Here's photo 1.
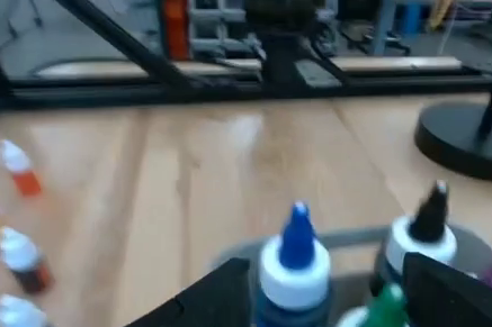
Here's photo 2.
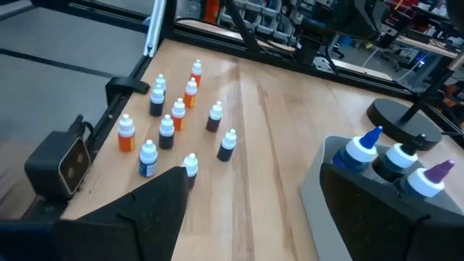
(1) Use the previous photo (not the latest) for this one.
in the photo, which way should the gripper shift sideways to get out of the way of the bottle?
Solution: right
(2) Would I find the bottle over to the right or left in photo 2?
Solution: right
